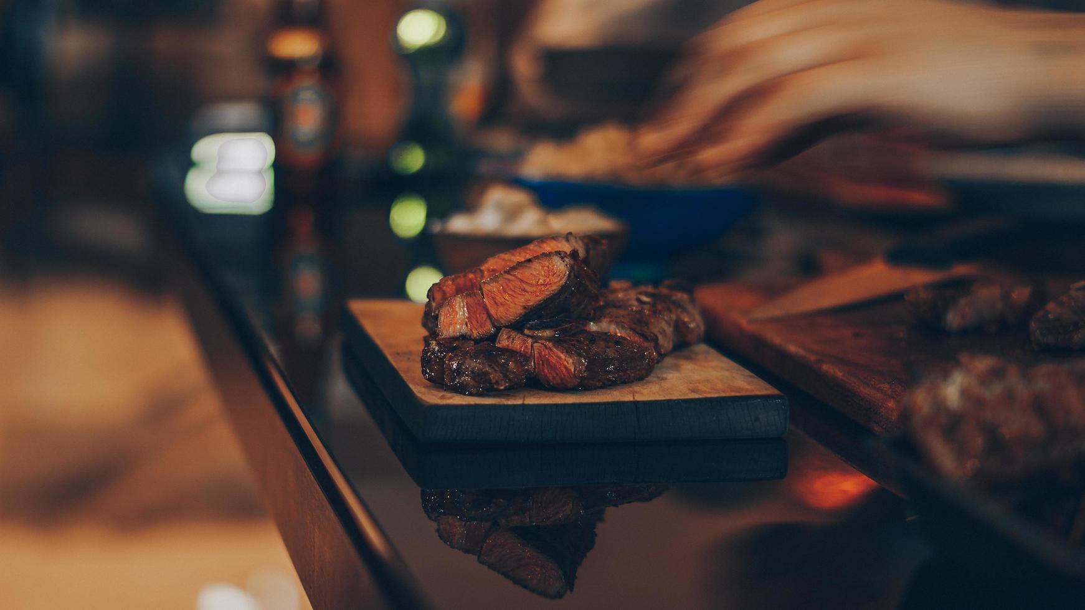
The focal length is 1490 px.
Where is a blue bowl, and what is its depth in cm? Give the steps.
Pixel: (653, 211)
Edge pixels: (512, 179), (740, 218)
Size in pixels = sqrt((740 - 512)^2 + (218 - 179)^2) = 231 px
Actual size: about 17.4 cm
Distance from the camera = focal length * actual size / size in pixels = 1490 * 17.4 / 231 = 112.2 cm
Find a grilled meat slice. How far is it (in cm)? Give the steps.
Pixel: (509, 259)
Edge pixels: (426, 298), (602, 239)
Size in pixels = sqrt((602 - 426)^2 + (298 - 239)^2) = 186 px
Actual size: about 9.2 cm
Distance from the camera = focal length * actual size / size in pixels = 1490 * 9.2 / 186 = 73.7 cm
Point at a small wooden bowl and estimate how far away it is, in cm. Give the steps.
Pixel: (496, 245)
Edge pixels: (437, 251), (628, 238)
Size in pixels = sqrt((628 - 437)^2 + (251 - 238)^2) = 191 px
Actual size: about 12.8 cm
Distance from the camera = focal length * actual size / size in pixels = 1490 * 12.8 / 191 = 99.9 cm
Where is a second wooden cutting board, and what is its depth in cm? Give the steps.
Pixel: (572, 413)
Edge pixels: (350, 348), (786, 419)
Size in pixels = sqrt((786 - 350)^2 + (419 - 348)^2) = 442 px
Actual size: about 20.6 cm
Distance from the camera = focal length * actual size / size in pixels = 1490 * 20.6 / 442 = 69.4 cm
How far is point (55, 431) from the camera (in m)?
1.109
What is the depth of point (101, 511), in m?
1.037
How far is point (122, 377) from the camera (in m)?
1.196
